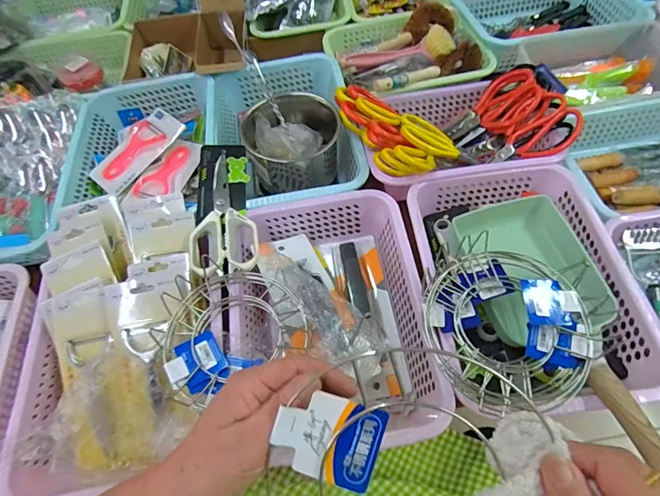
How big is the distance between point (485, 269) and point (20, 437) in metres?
0.568

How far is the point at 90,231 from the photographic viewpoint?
1.792 feet

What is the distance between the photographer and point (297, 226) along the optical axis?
0.602 m

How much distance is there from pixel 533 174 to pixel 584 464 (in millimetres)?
483

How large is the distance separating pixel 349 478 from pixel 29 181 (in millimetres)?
738

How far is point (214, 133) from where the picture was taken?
2.212 ft

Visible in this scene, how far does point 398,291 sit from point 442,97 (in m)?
0.397

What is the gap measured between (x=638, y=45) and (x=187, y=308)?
3.165 ft

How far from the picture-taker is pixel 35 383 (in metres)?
0.472

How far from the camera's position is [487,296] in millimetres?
456

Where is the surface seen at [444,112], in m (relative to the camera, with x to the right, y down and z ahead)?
(0.215, -0.254, 0.725)

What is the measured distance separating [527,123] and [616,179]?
184 mm

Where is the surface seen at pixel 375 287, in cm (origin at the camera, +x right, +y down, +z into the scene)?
(7.0, 6.1, 59.2)

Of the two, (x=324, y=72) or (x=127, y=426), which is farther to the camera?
(x=324, y=72)

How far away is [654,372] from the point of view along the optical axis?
442 millimetres

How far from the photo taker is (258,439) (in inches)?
8.98

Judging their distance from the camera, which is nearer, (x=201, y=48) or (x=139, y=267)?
(x=139, y=267)

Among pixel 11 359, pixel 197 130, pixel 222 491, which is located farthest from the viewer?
pixel 197 130

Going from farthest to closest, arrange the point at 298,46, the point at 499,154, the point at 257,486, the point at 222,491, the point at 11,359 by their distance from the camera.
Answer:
the point at 298,46 > the point at 499,154 > the point at 11,359 > the point at 257,486 > the point at 222,491

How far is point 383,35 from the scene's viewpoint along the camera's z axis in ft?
2.760

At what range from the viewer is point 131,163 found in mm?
664

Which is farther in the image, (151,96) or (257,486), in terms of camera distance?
(151,96)

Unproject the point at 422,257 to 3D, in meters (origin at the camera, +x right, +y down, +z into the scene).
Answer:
(0.126, 0.013, 0.525)
